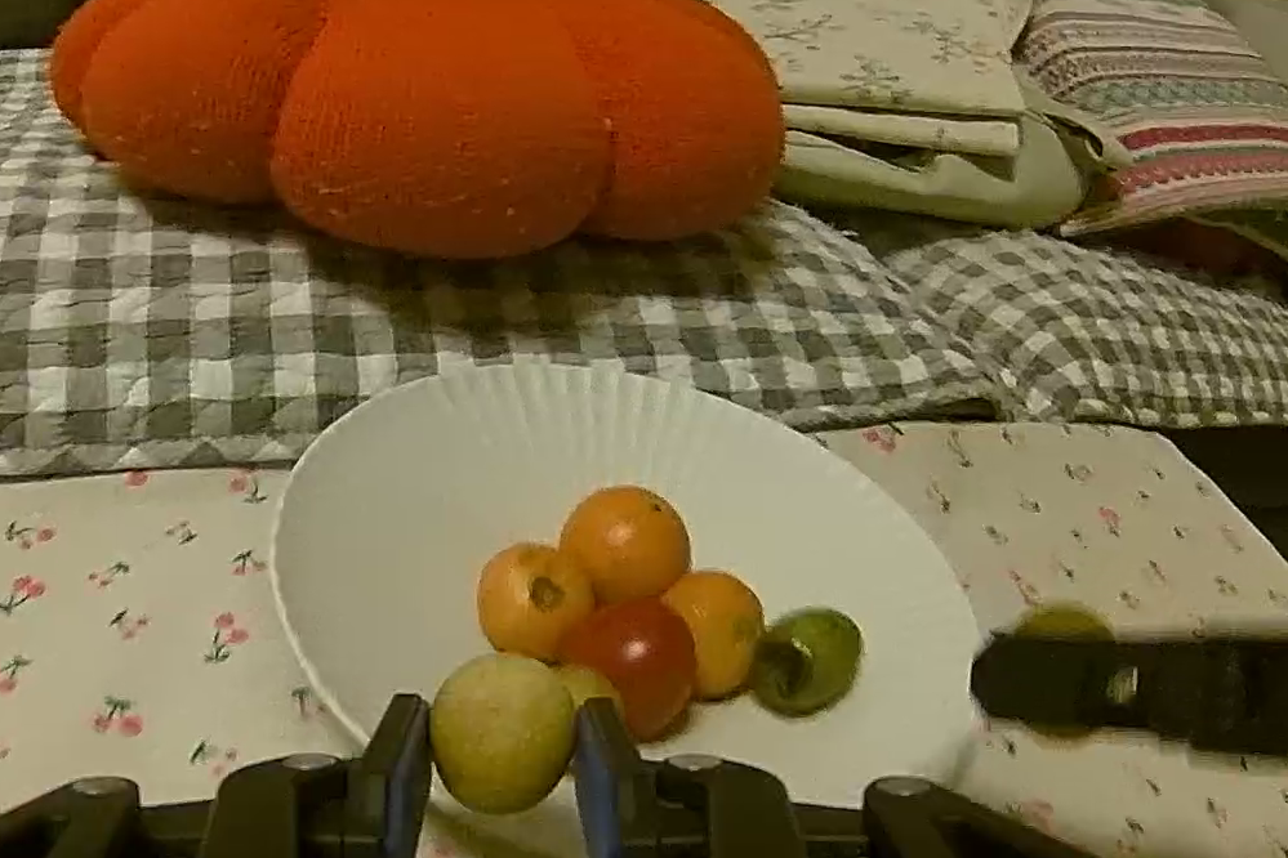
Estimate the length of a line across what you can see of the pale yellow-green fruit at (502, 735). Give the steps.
Actual size ≈ 2.5 cm
Edge pixels: (502, 655), (502, 813)
Size in pixels = 813 − 655 = 158 px
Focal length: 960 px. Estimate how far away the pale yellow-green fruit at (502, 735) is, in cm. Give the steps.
Distance from the camera = focal length × actual size ÷ size in pixels = 960 × 2.5 ÷ 158 = 15.2 cm
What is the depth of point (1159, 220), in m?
0.578
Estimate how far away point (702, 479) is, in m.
0.336
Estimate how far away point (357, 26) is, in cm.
33.4
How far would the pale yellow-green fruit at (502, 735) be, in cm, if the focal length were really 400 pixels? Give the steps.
Distance from the camera = focal length × actual size ÷ size in pixels = 400 × 2.5 ÷ 158 = 6.3 cm
